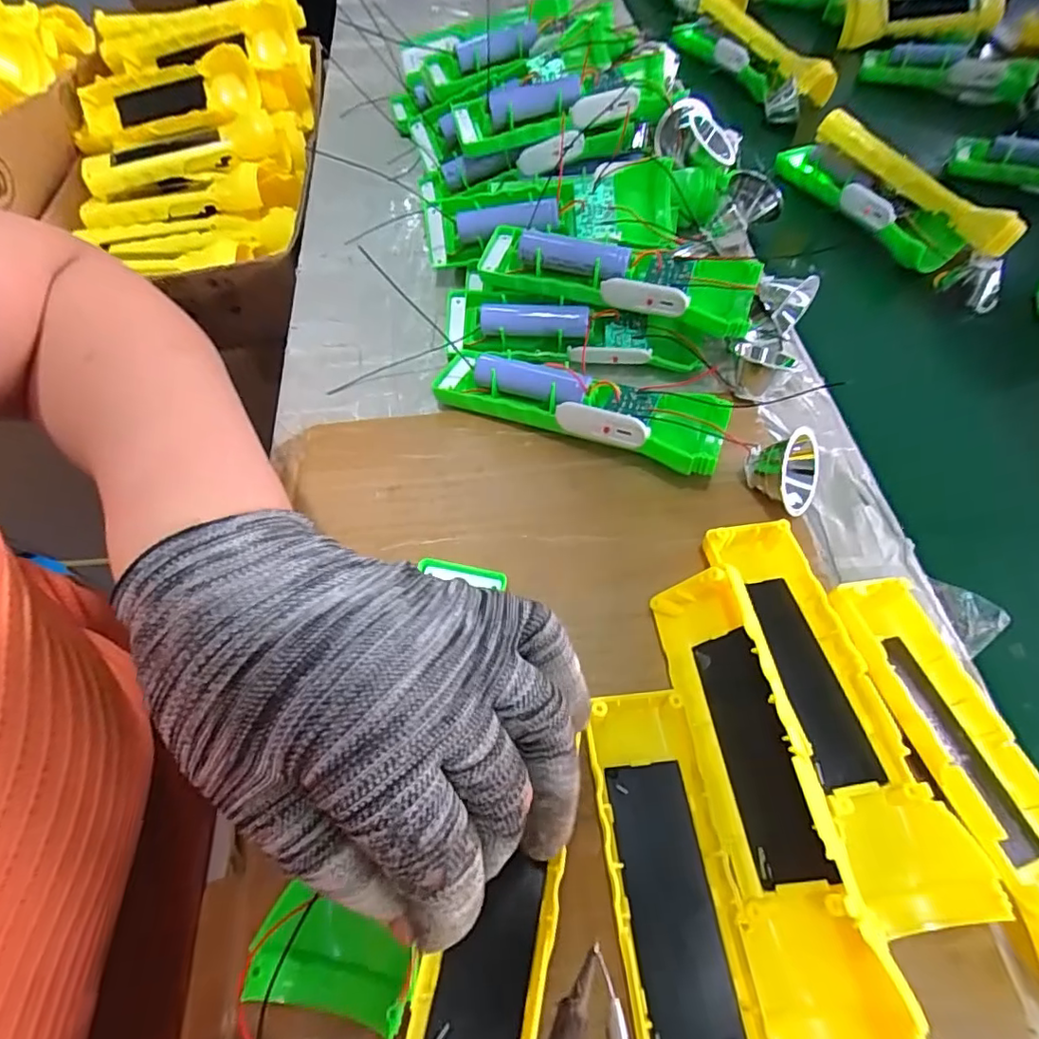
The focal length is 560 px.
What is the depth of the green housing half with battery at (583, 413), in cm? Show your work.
Opposite edges: (446, 365), (723, 444)
Real size ≈ 16.0 cm
Size in the image = √((723 - 446)² + (444 - 365)²) = 288 px
Depth = focal length · real size / size in the image = 560 · 16.0 / 288 = 31.1 cm
